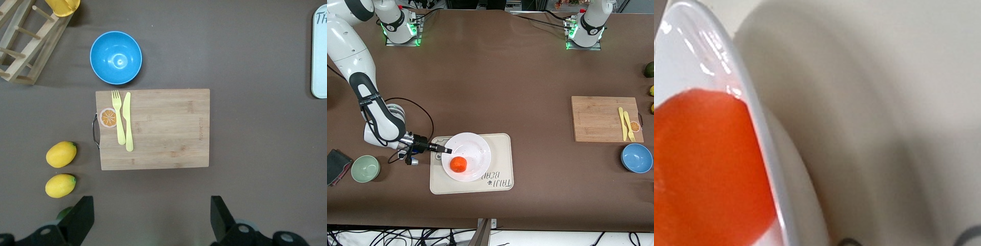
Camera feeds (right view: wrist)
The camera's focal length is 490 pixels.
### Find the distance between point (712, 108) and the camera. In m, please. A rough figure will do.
From where the picture was taken, point (712, 108) is about 0.15 metres away.

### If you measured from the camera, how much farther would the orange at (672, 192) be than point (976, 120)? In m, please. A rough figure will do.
The orange at (672, 192) sits deeper in the scene than point (976, 120), by 0.03 metres.

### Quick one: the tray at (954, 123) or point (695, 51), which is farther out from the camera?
Ranking point (695, 51) and the tray at (954, 123) by depth, the farther comes out as point (695, 51).

